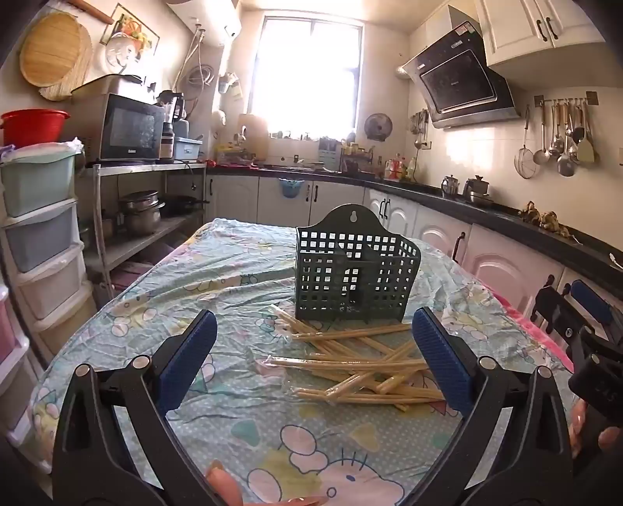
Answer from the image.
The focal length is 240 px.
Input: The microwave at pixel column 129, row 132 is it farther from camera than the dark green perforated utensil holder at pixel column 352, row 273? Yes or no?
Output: yes
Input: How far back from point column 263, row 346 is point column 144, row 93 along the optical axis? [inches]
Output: Just about 30.1 inches.
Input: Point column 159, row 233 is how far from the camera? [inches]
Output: Around 41.9 inches.
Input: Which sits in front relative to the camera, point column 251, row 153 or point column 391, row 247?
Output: Should be point column 391, row 247.
